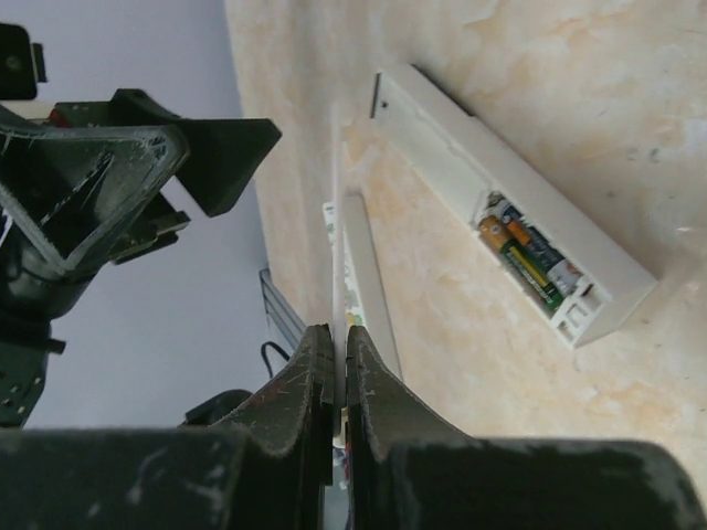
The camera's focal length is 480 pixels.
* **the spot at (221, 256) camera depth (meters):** 0.714
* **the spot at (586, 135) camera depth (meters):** 0.159
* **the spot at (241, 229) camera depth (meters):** 0.712
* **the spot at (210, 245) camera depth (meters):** 0.702
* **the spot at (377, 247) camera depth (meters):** 0.337
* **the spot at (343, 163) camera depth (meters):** 0.353
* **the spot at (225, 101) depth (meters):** 0.638
